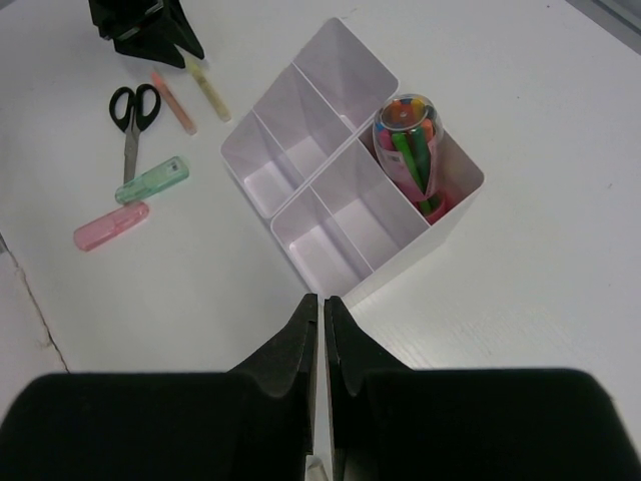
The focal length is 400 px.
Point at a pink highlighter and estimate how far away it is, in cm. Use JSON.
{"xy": [90, 235], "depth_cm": 43.0}
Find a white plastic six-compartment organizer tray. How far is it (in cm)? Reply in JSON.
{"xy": [326, 230], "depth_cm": 41.1}
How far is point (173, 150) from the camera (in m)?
0.461
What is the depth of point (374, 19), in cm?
48.6
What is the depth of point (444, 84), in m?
0.450
